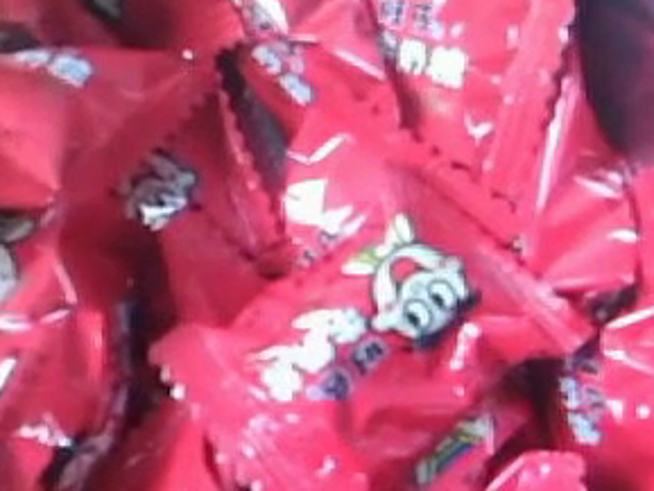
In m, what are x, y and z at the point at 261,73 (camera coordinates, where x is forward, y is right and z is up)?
(0.149, -0.009, 0.023)

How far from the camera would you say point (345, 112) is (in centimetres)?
14.2

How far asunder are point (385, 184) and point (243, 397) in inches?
1.25

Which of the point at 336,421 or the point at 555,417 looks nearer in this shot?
the point at 336,421

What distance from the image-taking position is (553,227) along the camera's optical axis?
13.6 centimetres

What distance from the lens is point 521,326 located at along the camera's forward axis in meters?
0.130

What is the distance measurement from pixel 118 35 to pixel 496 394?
0.228ft

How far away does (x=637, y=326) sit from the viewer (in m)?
0.132

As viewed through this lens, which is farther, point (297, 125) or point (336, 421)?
point (297, 125)

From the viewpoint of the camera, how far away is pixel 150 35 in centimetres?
15.1

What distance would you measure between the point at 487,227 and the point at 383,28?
0.028 metres

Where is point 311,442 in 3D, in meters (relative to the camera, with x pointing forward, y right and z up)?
(0.124, -0.002, -0.022)

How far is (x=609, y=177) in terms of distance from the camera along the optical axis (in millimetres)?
138

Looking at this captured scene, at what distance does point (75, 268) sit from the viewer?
0.133 m

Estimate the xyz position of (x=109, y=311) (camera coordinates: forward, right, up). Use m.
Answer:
(0.132, -0.026, -0.008)

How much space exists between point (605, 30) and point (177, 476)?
0.072 metres

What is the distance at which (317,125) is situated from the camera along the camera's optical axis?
144 millimetres

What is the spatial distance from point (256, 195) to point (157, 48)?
0.081 ft

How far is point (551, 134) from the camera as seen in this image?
0.135 meters

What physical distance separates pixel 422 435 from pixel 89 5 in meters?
0.071
